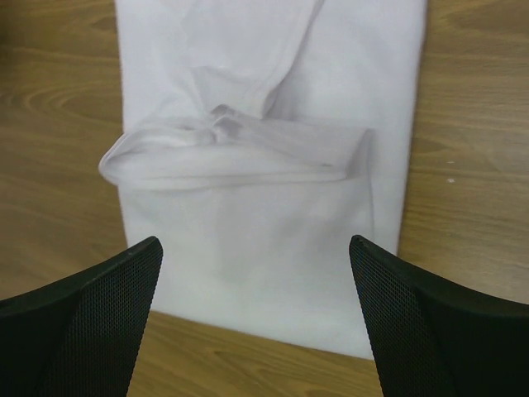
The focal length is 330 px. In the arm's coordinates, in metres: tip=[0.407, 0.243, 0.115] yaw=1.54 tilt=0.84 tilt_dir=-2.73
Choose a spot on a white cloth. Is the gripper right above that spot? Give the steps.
White cloth: pixel (254, 203)
Going straight down, the gripper lands at: (315, 210)
Gap right in the image ≈ -0.049 m
Gap up in the image ≈ 0.002 m
Image right, in the arm's axes = (cos(yaw), sin(yaw)) = (cos(1.54), sin(1.54)) = (0.031, 1.000)
Image up, in the arm's axes = (-sin(yaw), cos(yaw)) = (-1.000, 0.031)
Move = gap right × image right + gap up × image up = -0.049 × (0.031, 1.000) + 0.002 × (-1.000, 0.031) = (-0.004, -0.049) m
Goal = tip + move = (0.407, 0.243) + (-0.004, -0.049) = (0.403, 0.194) m
Length of the move = √((-0.004)² + (-0.049)²) = 0.049 m
Lined up (within 0.02 m)? 0.049 ≥ 0.02, so no
